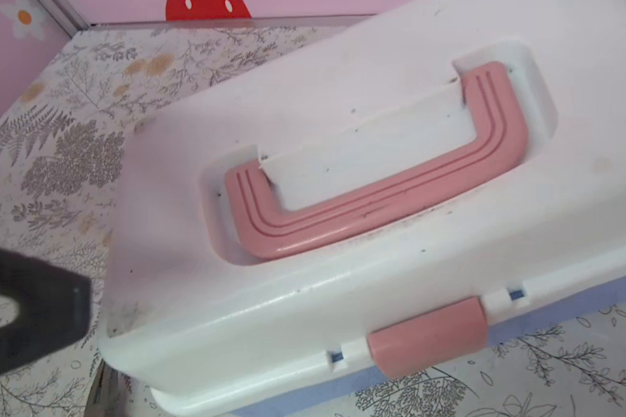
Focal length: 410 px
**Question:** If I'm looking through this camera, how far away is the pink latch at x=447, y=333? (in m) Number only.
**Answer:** 0.167

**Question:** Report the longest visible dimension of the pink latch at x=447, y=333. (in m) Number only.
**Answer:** 0.048

